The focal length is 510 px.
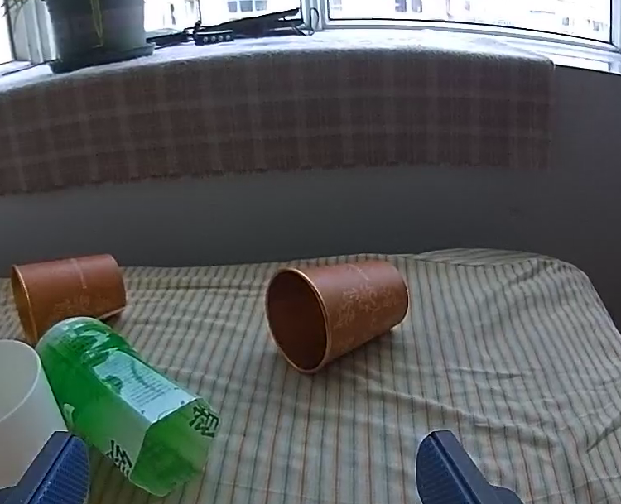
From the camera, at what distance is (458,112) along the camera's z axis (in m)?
0.533

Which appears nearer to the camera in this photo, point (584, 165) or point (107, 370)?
point (107, 370)

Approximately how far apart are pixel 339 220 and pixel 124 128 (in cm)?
26.4

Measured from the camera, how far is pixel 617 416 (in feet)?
0.927

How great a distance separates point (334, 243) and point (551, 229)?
0.917 feet

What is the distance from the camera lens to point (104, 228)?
574mm

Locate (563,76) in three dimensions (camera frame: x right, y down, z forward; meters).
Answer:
(0.295, -0.207, 0.516)

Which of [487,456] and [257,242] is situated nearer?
[487,456]

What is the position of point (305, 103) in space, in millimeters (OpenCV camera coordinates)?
(-3, -158, 529)

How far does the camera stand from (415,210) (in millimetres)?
580

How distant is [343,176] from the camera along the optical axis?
563 mm

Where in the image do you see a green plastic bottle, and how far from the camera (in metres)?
(131,405), 0.234 metres

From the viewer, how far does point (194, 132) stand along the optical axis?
0.536m

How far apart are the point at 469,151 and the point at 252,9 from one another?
2.919ft

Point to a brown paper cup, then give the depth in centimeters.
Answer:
(69, 294), 35.9 centimeters

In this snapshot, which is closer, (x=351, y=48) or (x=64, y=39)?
(x=351, y=48)

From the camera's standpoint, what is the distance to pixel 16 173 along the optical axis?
541 mm

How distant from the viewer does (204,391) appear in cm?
32.8

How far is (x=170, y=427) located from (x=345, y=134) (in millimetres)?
386
